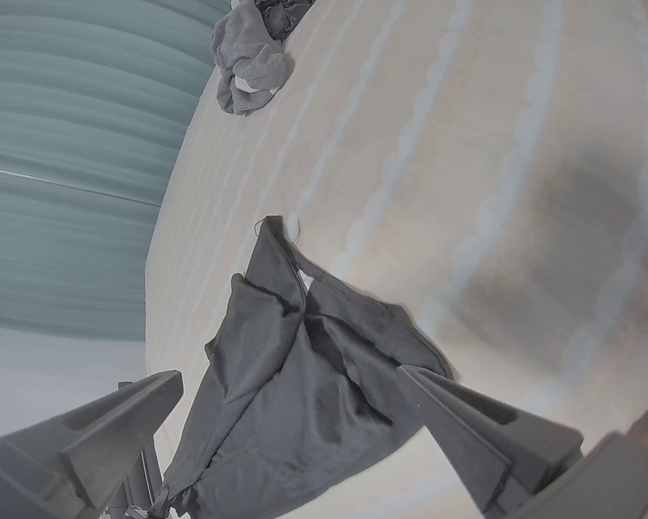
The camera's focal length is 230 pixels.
<question>What's the z-distance of pixel 167,55 from the camera? Tell me briefly.</question>
<answer>Around 34.0 inches.</answer>
<question>Which is nearer to us in this shot, pixel 216,305 or pixel 424,437? Answer in a sentence.</question>
<answer>The nearer one is pixel 424,437.</answer>
<question>What distance is pixel 299,408 from the camera at? Tell me briefly.</question>
<answer>Close to 6.4 inches.</answer>
<question>Between pixel 459,206 and pixel 215,279, which is further from where the shot was taken? Answer in a sentence.</question>
<answer>It's pixel 215,279.</answer>
<question>How far from the camera would you say pixel 287,55 is? Answer in a sentence.</question>
<answer>I'd say 12.3 inches.</answer>
